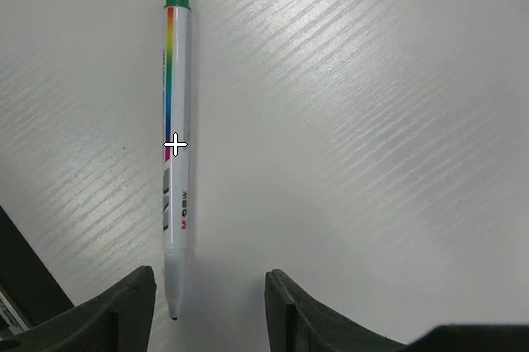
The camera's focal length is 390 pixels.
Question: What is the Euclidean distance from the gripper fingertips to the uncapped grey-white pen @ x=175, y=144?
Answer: 5 centimeters

